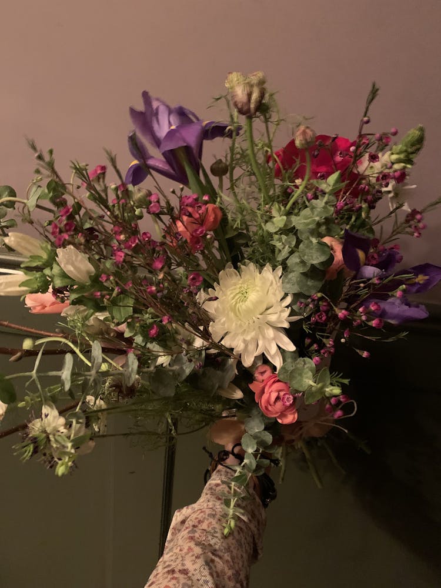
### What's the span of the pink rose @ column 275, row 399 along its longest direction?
4.8 cm

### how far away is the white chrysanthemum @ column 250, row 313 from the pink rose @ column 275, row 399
8.3 cm

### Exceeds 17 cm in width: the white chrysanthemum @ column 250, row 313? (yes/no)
no

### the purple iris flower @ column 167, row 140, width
9.2 cm

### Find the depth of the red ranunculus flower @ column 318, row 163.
70.1 cm

